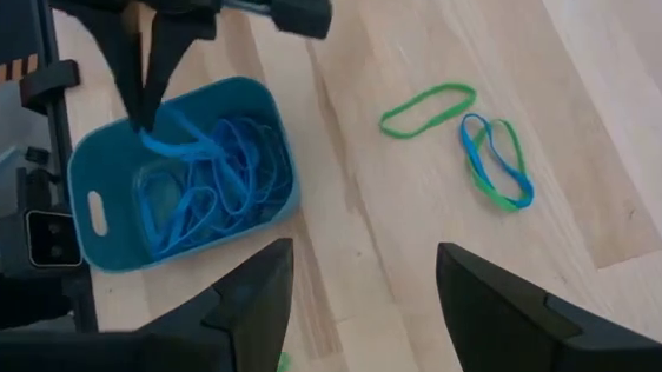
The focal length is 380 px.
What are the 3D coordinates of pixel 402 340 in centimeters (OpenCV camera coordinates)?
(5.1, 11.0, 26.9)

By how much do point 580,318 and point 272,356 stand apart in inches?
2.38

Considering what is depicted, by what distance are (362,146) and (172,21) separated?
0.16 meters

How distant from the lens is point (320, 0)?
0.19 meters

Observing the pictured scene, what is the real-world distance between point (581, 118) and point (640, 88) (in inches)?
1.91

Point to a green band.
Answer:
[427, 108]

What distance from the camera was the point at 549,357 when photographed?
0.195 ft

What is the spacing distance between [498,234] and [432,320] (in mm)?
78

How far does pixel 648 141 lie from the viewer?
0.27 meters

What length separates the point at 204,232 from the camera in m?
0.29

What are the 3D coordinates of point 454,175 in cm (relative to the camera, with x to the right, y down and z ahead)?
(9.3, -0.8, 28.8)

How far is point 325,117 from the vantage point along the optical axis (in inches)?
12.26

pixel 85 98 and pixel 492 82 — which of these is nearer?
pixel 492 82

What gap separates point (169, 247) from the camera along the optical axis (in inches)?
11.53

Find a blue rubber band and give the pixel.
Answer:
(184, 148)

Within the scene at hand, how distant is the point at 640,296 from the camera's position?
0.836ft

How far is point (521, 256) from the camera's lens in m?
0.27

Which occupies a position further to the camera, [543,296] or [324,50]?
[324,50]

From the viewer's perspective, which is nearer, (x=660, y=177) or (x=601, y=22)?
(x=660, y=177)
